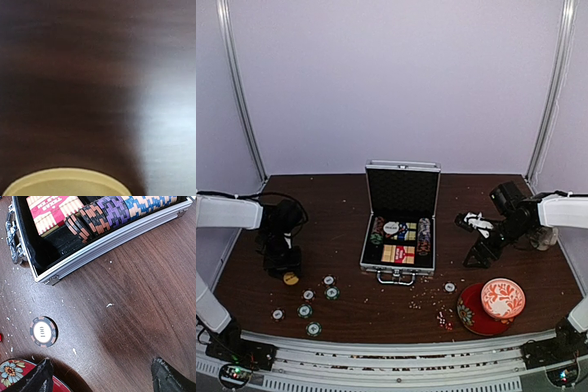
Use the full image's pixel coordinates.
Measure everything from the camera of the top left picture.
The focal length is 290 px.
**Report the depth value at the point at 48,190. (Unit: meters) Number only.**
0.085

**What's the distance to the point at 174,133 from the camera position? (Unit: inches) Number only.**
3.3

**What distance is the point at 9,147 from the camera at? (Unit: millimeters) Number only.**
80

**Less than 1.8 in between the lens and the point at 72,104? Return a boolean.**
false

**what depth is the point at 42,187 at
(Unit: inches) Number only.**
3.3

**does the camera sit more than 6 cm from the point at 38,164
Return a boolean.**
true

